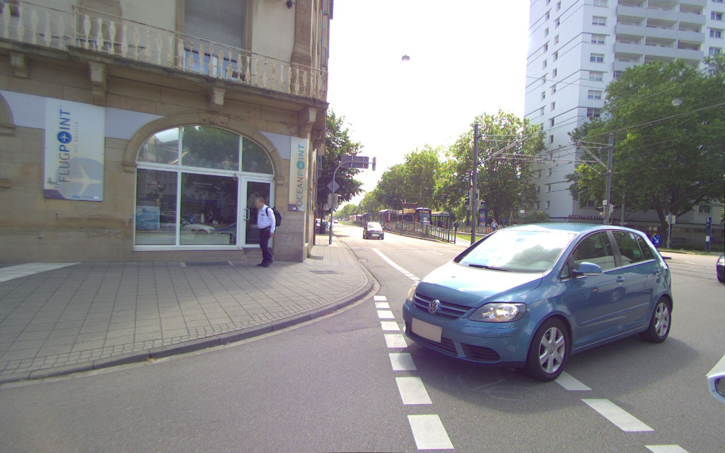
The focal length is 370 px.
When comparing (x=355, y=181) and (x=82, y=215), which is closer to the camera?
(x=82, y=215)

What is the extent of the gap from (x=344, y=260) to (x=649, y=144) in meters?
42.2

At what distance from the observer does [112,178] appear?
9.18 m

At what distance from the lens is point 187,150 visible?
33.4 ft

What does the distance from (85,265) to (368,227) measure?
25596 millimetres

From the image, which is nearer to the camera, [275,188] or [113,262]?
[113,262]

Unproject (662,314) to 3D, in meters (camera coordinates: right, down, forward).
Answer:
(4.11, 1.14, 5.15)

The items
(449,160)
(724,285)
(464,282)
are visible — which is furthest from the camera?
(449,160)

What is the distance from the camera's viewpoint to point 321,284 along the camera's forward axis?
8.15 meters

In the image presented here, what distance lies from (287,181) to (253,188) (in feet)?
30.5

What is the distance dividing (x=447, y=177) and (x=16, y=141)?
65546mm

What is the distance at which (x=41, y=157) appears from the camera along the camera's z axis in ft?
27.7

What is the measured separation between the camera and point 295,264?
10.8 m

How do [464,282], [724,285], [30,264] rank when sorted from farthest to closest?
1. [724,285]
2. [30,264]
3. [464,282]

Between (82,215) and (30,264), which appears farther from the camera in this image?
(82,215)

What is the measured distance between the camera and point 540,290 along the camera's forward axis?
381 cm

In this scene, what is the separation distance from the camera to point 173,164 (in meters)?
10.0

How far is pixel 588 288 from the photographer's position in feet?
13.6

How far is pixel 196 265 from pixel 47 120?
4.52 meters

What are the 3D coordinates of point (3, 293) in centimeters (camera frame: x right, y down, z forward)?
(-580, 100, 596)

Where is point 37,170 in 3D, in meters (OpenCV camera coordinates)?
(-7.46, -1.28, 8.45)

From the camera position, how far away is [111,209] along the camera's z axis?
30.2ft

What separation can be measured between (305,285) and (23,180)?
22.2 ft
